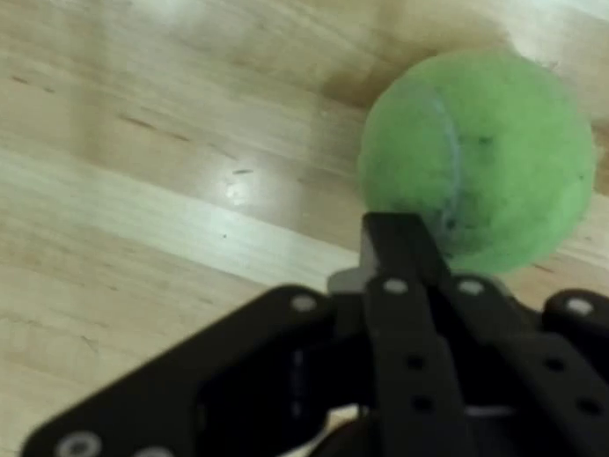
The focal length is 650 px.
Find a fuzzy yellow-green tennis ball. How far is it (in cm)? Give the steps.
Pixel: (492, 146)
Endpoints: (385, 91), (579, 223)
Span in the image = √((579 − 385)² + (223 − 91)²) = 235 px
True span ≈ 6.1 cm
Distance = focal length × true span ÷ span in the image = 650 × 6.1 ÷ 235 = 16.9 cm
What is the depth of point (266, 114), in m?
0.220
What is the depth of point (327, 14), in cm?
20.4
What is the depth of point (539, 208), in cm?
15.7
